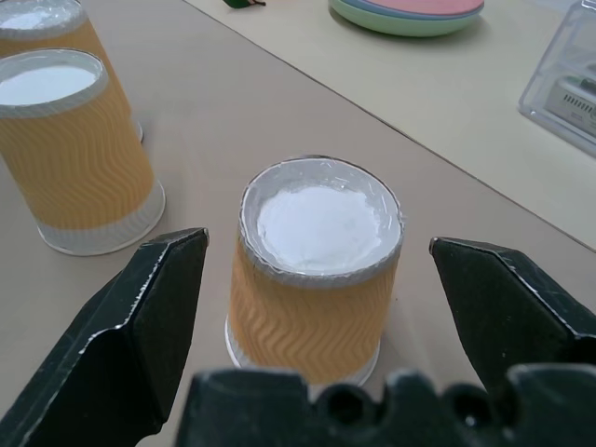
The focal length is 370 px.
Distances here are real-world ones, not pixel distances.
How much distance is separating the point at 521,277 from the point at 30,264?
0.765 feet

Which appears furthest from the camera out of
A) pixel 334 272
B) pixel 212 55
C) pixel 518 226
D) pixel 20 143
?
pixel 212 55

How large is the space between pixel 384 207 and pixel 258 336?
0.066 meters

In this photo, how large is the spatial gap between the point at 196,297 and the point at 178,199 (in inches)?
6.41

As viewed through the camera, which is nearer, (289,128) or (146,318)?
(146,318)

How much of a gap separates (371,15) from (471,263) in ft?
1.371

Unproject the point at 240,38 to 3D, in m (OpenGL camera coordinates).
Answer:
(-0.061, 0.215, -0.429)

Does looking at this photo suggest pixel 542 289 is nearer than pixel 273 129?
Yes

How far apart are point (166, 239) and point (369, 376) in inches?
4.96

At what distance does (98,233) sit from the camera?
0.193m

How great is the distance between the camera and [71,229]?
186 millimetres

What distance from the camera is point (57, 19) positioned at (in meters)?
0.205

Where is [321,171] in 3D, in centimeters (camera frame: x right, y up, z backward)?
(1.1, 1.9, -13.7)

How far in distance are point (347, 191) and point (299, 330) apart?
53mm

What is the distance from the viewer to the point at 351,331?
0.421ft

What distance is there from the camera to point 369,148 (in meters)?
0.299

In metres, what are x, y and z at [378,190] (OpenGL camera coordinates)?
(0.031, 0.012, -0.135)

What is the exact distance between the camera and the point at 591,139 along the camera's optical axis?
0.948 ft

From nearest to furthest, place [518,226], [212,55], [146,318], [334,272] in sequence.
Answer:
1. [146,318]
2. [334,272]
3. [518,226]
4. [212,55]

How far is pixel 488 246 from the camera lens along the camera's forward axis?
8.3 cm

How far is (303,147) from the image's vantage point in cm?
29.4

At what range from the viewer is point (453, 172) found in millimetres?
284

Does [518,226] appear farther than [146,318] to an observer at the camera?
Yes
